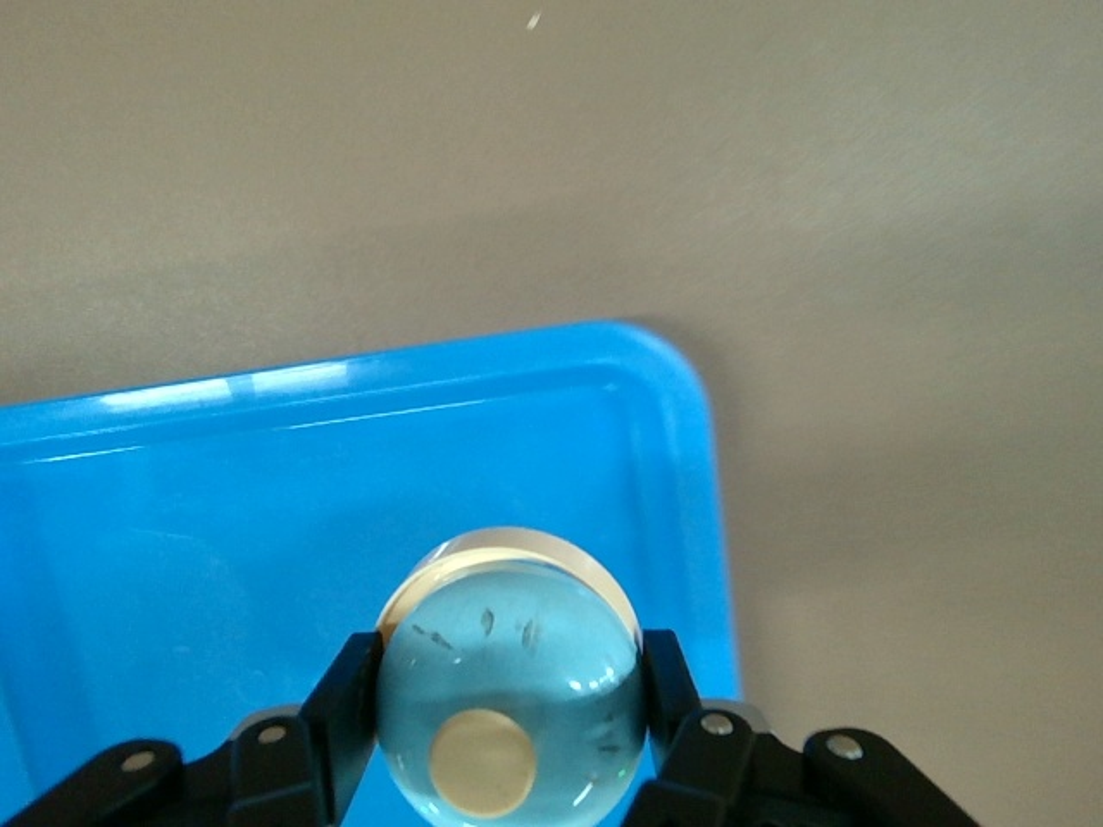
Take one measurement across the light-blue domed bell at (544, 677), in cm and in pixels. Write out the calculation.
True size ≈ 5.5 cm
Opposite edges: (378, 677), (645, 677)
Size in pixels = 645 - 378 = 267 px
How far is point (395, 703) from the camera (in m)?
0.13
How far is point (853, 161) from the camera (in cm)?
23.0
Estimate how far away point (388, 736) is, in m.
0.13
